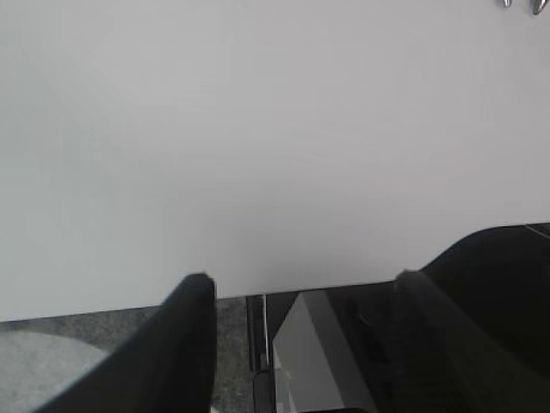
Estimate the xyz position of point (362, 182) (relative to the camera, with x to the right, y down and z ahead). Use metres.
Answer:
(0.047, -0.013, 0.313)

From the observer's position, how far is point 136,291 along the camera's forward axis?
0.312 m

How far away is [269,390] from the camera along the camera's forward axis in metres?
1.055

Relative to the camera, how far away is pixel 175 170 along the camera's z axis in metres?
0.305

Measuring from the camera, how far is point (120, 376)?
0.083m

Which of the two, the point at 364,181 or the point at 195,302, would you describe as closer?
the point at 195,302

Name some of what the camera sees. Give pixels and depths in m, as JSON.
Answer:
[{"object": "grey floor", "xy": [17, 346], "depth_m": 1.110}]

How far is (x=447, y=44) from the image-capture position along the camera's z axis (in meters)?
0.307

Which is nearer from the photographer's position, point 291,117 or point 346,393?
point 291,117

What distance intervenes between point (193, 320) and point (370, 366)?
2.244 feet

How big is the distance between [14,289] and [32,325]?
87.6 cm

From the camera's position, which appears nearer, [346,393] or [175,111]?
[175,111]

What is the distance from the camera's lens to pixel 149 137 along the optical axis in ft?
0.989

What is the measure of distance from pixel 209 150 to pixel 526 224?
179mm

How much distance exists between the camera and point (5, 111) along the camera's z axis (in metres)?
0.295

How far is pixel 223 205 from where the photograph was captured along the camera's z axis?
0.309 metres

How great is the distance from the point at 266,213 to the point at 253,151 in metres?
0.034

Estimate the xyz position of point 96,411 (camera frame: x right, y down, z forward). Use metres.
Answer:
(-0.022, 0.025, 0.075)
